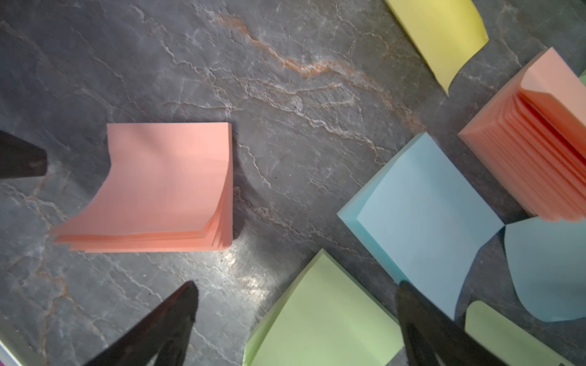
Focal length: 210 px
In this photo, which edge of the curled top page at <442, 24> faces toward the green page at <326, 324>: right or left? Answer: Left.
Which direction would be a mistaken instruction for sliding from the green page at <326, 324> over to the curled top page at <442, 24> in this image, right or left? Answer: Left.
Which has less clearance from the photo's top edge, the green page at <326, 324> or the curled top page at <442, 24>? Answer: The curled top page.
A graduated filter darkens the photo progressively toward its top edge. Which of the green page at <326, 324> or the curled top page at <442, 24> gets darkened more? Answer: The curled top page.
